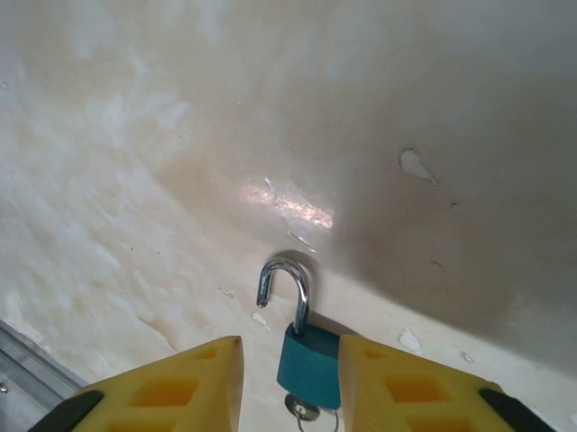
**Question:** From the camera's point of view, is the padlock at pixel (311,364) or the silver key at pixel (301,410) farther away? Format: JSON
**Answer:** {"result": "silver key"}

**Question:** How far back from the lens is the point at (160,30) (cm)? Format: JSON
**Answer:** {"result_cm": 11.1}

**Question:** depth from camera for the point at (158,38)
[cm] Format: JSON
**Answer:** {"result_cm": 11.2}

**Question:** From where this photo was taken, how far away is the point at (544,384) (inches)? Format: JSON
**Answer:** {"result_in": 3.7}

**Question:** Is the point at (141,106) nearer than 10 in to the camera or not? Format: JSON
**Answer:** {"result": true}

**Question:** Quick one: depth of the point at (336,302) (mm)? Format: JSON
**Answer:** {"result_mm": 116}

